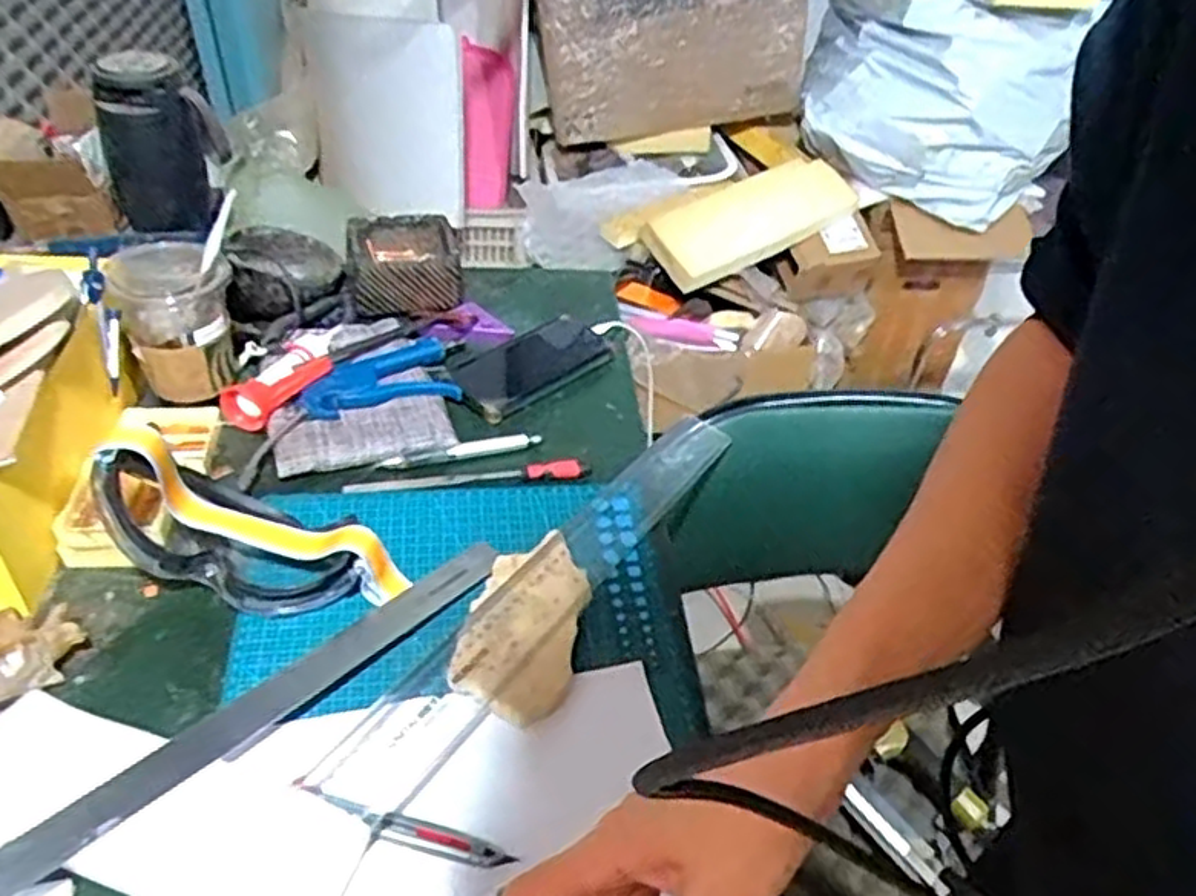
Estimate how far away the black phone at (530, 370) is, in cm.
88.6
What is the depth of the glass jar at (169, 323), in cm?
76.5
